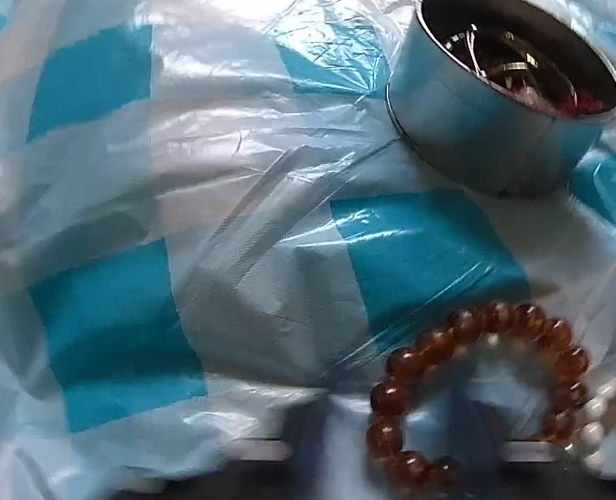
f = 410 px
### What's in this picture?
A gripper is over a shiny checked plastic sheet with a round metal tin holding small items and some beaded jewellery on it.

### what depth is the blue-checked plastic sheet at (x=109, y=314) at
0.120 m

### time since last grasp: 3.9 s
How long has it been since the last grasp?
It's been 3.9 s since the last grasp.

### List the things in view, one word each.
Tin, bracelets, sheet, gripper

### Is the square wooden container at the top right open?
It's open, but it's a round metal tin, not a square wooden container.

